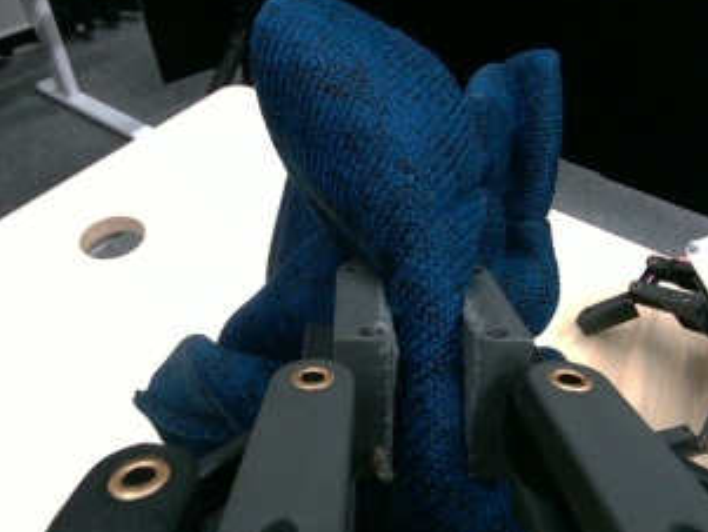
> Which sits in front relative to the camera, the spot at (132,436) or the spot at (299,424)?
spot at (299,424)
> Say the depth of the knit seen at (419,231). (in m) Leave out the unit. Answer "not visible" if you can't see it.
0.090
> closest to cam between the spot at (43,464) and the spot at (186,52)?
spot at (43,464)
